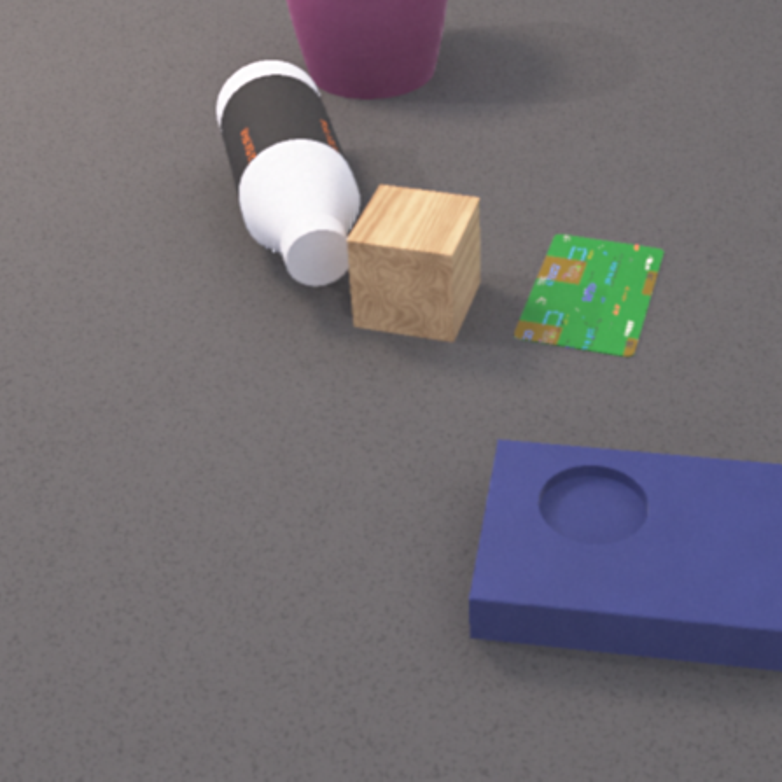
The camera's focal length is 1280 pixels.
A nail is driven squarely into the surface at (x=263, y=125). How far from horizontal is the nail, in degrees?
69
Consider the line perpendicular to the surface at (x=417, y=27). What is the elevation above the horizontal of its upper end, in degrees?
8
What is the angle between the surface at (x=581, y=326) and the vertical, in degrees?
90
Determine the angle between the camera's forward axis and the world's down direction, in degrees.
50
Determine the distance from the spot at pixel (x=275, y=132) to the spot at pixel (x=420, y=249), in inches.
4
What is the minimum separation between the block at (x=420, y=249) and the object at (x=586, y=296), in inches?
1
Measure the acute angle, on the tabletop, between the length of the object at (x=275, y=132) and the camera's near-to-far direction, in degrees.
11
